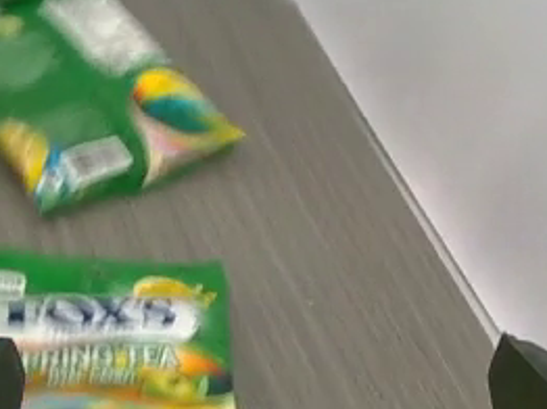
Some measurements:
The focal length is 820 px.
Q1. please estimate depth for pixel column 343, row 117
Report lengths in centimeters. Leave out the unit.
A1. 56.6

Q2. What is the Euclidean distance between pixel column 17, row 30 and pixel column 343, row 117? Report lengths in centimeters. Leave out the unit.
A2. 21.9

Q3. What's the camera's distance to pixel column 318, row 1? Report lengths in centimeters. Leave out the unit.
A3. 64.5

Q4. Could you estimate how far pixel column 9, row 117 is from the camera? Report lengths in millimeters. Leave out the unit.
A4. 421

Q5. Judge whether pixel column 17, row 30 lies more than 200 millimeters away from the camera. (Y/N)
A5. Y

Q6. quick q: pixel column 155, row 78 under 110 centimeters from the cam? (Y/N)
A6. Y

